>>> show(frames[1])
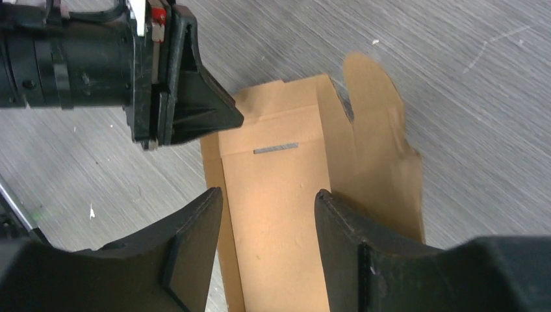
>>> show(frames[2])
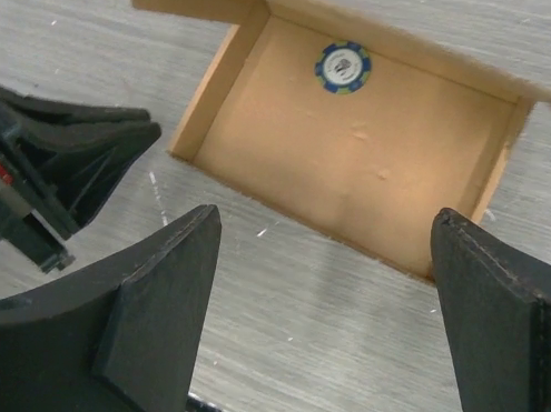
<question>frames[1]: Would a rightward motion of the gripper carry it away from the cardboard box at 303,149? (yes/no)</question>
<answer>no</answer>
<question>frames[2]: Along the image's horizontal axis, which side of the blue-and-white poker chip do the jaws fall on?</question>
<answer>left</answer>
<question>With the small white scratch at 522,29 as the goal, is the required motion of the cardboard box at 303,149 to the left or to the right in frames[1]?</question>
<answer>right</answer>
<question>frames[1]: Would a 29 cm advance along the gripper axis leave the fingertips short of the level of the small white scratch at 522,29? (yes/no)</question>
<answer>no</answer>
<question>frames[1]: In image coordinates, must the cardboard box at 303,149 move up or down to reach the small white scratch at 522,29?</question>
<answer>up</answer>
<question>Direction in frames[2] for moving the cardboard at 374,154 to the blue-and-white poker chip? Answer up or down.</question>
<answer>up</answer>
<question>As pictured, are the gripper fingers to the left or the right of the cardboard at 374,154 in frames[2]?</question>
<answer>left</answer>
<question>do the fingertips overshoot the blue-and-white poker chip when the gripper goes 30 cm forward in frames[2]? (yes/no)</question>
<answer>yes</answer>
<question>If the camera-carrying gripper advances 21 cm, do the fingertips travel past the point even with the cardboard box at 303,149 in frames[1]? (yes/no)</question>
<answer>yes</answer>
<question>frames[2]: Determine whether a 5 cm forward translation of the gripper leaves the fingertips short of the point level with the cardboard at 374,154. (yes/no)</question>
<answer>yes</answer>
